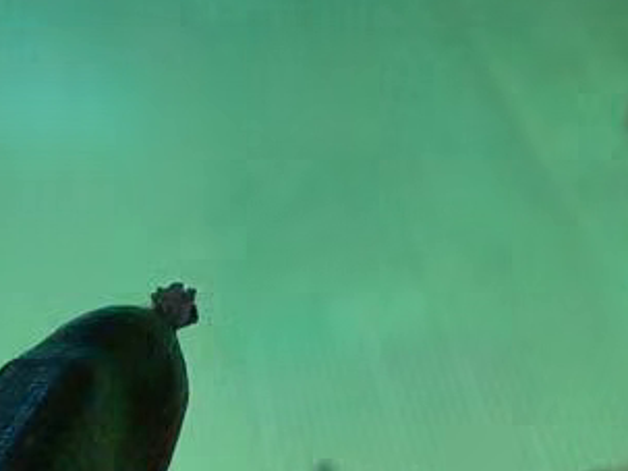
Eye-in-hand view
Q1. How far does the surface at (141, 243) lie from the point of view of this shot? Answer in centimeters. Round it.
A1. approx. 31 centimeters

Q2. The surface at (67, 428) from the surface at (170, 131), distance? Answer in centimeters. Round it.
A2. approx. 29 centimeters

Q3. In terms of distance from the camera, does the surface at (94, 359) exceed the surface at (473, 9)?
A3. no

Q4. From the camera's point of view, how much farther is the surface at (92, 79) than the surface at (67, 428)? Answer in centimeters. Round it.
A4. approx. 32 centimeters

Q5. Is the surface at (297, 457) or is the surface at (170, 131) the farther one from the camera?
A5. the surface at (170, 131)

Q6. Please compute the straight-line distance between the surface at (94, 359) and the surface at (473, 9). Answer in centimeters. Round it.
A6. approx. 34 centimeters

